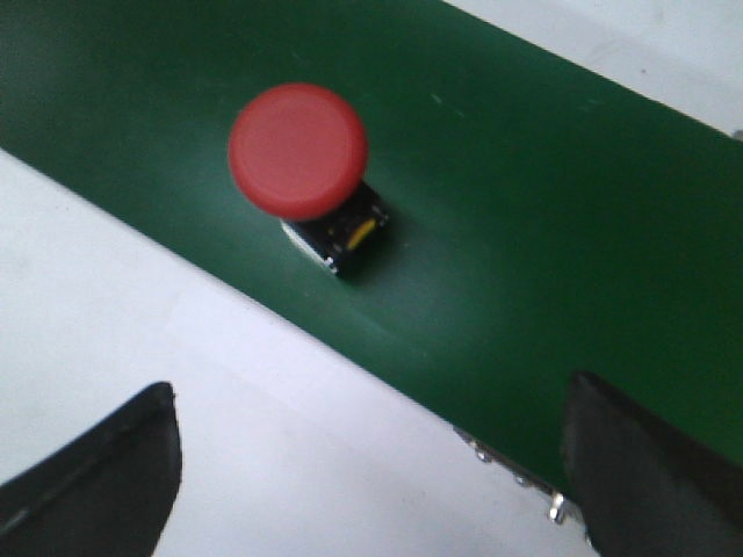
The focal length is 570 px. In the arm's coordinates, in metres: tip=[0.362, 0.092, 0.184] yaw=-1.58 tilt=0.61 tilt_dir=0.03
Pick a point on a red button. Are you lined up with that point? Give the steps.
Red button: at (297, 139)
Going straight down, the gripper lands at: (393, 415)
Error right in the picture ≈ -0.023 m
Error up in the picture ≈ 0.076 m
Picture right, in the arm's axes = (cos(yaw), sin(yaw)) = (cos(-1.58), sin(-1.58)) = (-0.009, -1.000)
Picture up, in the arm's axes = (-sin(yaw), cos(yaw)) = (1.000, -0.009)
Move = error right × picture right + error up × picture up = -0.023 × (-0.009, -1.000) + 0.076 × (1.000, -0.009) = (0.076, 0.022) m
Goal = tip + move = (0.362, 0.092) + (0.076, 0.022) = (0.438, 0.114) m
Length of the move = √(0.076² + 0.022²) = 0.079 m
Lined up (within 0.02 m)? 0.079 ≥ 0.02, so no
